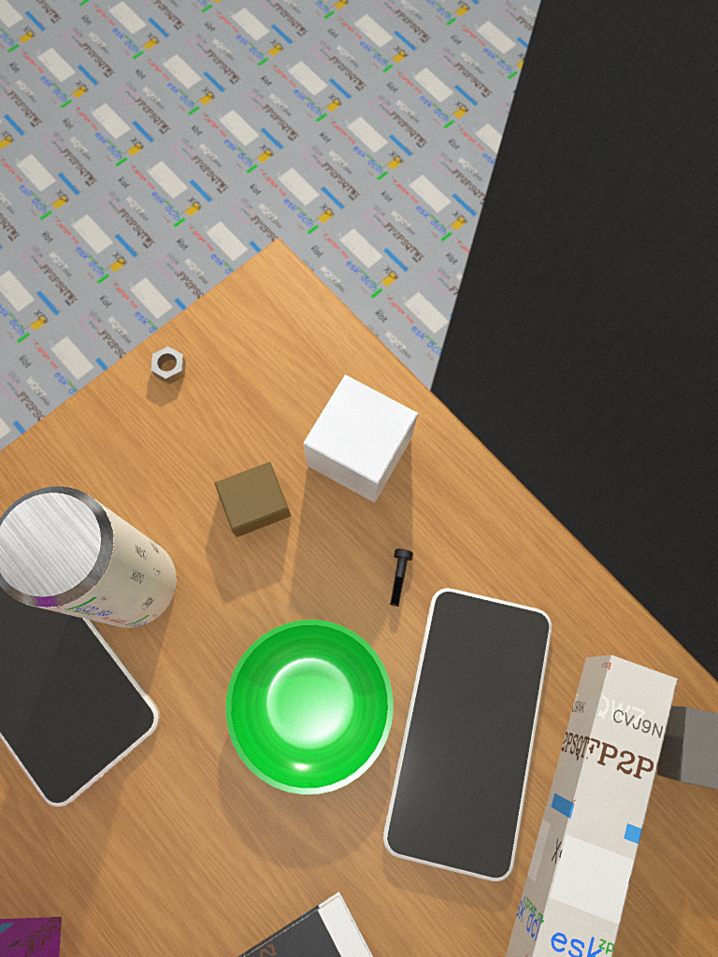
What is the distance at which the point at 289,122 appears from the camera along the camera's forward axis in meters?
1.540

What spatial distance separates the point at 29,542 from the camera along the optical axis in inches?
12.66

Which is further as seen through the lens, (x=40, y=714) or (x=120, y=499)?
(x=120, y=499)

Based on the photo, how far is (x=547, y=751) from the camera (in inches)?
16.91

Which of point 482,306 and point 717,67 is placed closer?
point 717,67

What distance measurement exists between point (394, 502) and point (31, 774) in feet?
0.842

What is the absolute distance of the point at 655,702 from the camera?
1.292 ft

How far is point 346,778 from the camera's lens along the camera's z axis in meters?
0.407

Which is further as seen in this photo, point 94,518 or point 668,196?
point 668,196

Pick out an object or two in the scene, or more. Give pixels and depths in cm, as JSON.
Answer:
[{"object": "block", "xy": [252, 499], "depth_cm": 44.2}, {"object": "nut", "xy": [165, 357], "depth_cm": 48.4}]

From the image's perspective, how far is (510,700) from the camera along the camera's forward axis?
1.406 ft

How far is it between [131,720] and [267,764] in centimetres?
8.1

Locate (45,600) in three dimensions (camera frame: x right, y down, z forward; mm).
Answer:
(-132, 51, 317)

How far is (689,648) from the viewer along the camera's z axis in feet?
3.780

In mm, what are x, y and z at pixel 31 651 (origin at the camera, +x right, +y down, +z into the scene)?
(-188, 100, 432)

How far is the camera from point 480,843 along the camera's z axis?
16.10 inches

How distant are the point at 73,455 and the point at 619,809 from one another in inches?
14.61

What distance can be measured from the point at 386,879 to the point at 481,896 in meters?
0.053
